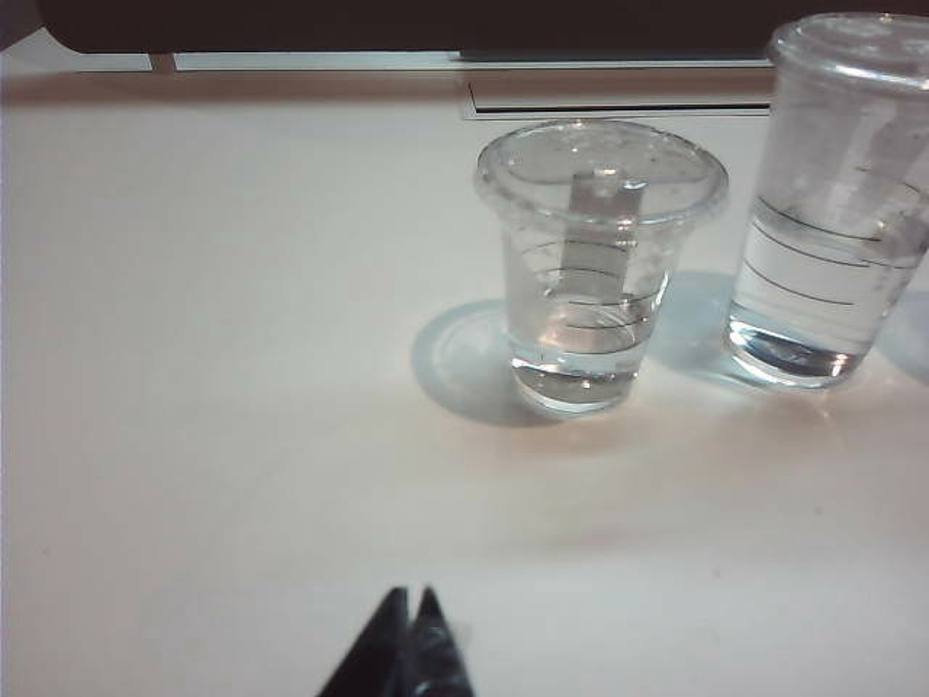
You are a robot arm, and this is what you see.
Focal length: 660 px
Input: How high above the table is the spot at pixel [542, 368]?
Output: 24 mm
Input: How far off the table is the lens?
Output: 210 mm
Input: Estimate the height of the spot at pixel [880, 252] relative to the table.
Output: 77 mm
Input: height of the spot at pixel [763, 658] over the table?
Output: 0 mm
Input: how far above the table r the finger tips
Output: 121 mm
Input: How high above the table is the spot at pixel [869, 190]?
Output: 103 mm
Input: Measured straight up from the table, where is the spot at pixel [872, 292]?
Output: 57 mm
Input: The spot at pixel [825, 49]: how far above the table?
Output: 146 mm
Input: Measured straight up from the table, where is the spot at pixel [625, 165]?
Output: 102 mm
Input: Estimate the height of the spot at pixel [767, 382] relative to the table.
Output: 0 mm
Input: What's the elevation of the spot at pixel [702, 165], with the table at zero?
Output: 107 mm
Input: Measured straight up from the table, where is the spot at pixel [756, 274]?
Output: 50 mm
